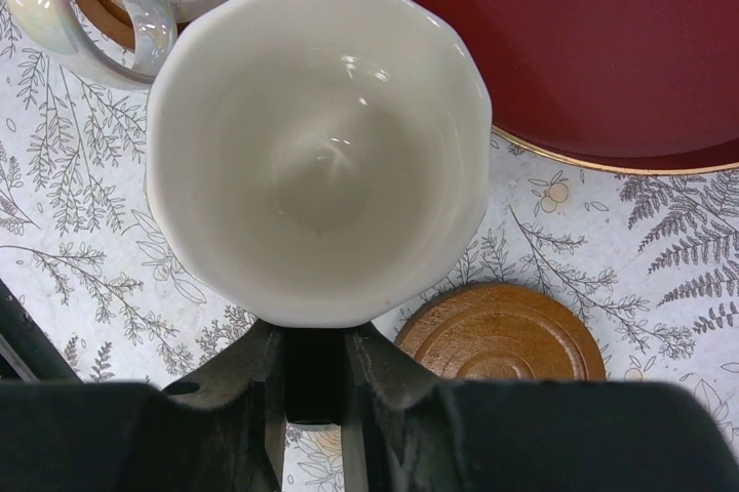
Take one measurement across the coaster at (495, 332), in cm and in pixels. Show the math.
Real size ~ 9.3 cm
Edges: (401, 330), (589, 332)
Apparent size = sqrt((589 - 401)**2 + (332 - 330)**2) = 188 px
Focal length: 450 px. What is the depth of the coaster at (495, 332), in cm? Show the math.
Distance from the camera = focal length * real size / apparent size = 450 * 9.3 / 188 = 22.3 cm
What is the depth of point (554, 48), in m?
0.213
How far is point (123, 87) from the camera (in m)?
0.170
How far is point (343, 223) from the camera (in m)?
0.114
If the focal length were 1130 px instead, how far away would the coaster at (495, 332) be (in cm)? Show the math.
Distance from the camera = focal length * real size / apparent size = 1130 * 9.3 / 188 = 55.9 cm
